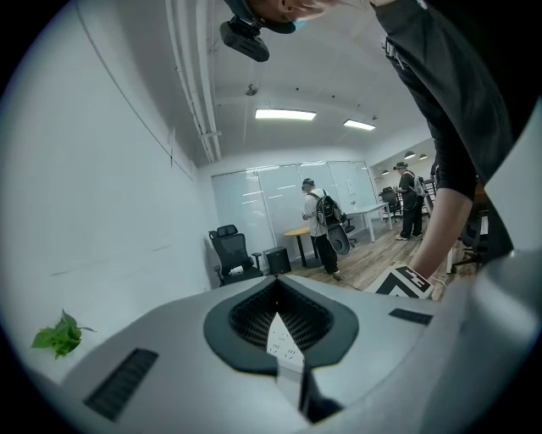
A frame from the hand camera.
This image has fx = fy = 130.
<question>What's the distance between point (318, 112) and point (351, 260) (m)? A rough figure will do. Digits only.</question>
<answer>3.77</answer>
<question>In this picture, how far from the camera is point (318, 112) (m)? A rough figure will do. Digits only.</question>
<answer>2.82</answer>
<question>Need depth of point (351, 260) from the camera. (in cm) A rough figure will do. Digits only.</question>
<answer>224</answer>
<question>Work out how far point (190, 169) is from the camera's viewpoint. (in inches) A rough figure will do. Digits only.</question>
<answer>84</answer>
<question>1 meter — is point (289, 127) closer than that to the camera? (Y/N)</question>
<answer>N</answer>
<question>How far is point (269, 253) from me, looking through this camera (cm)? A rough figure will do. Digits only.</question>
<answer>247</answer>
